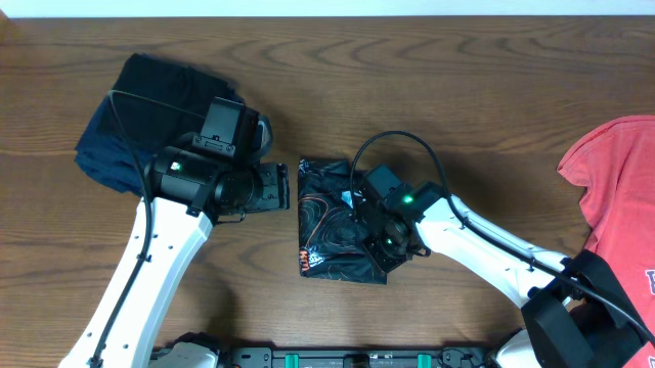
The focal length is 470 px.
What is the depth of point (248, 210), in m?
0.641
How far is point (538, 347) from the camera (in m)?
0.462
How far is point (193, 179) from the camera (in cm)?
46.3
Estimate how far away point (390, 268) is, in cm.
75.1
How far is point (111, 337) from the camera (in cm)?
40.3
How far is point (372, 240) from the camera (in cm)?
76.8
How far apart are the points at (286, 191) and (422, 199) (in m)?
0.186
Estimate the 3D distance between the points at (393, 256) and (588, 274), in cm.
34.9
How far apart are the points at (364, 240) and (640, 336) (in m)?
0.402
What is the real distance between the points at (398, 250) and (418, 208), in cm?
15.3
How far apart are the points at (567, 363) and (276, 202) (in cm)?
38.0
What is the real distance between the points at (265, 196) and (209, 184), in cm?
18.0
